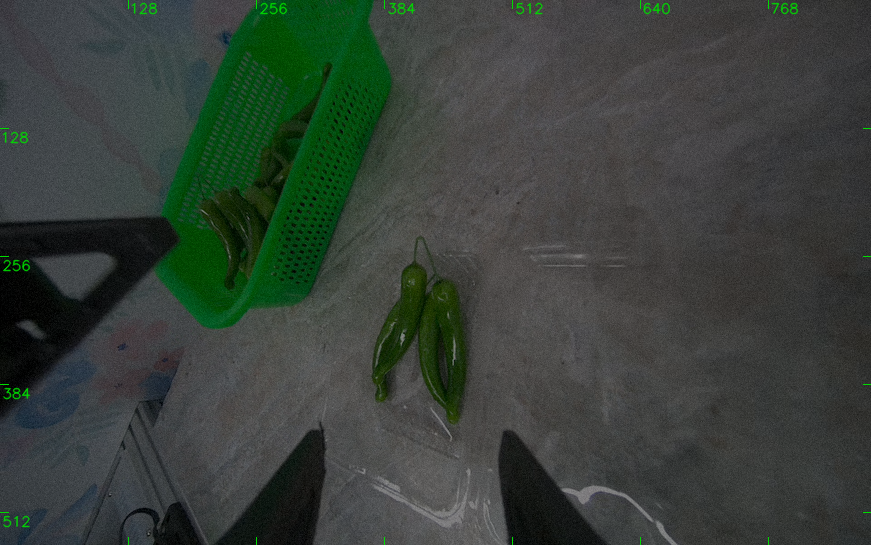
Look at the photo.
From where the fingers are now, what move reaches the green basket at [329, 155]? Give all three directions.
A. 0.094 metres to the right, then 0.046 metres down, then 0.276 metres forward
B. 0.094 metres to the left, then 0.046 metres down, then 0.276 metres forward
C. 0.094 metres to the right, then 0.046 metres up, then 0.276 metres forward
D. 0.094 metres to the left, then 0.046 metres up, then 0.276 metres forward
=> D
